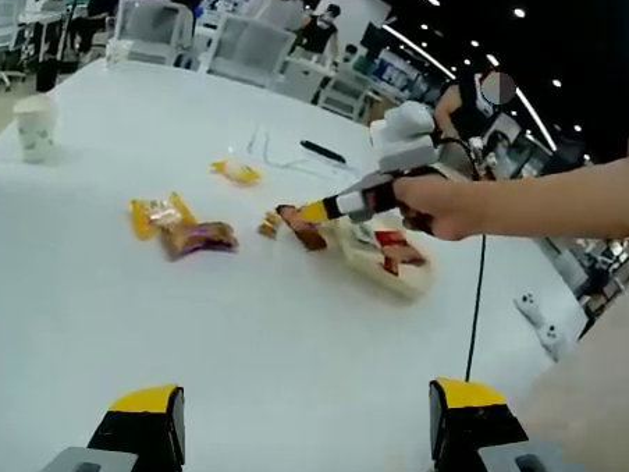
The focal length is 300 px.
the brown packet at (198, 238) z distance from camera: 11.8 inches
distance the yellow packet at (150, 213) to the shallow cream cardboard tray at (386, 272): 12.4 inches
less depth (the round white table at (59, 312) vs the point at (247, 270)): The round white table at (59, 312)
